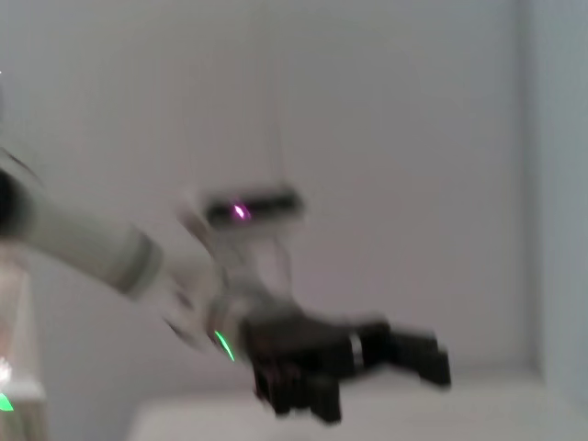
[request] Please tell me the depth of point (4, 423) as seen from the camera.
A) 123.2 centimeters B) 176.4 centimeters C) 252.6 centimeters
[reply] B)
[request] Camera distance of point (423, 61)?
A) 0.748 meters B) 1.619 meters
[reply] A)
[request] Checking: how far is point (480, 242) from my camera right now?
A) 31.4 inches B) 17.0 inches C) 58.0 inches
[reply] A)
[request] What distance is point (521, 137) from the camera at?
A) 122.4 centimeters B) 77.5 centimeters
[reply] B)
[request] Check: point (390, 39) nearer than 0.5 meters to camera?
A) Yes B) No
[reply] B)
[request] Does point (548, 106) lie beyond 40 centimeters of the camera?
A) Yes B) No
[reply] A)
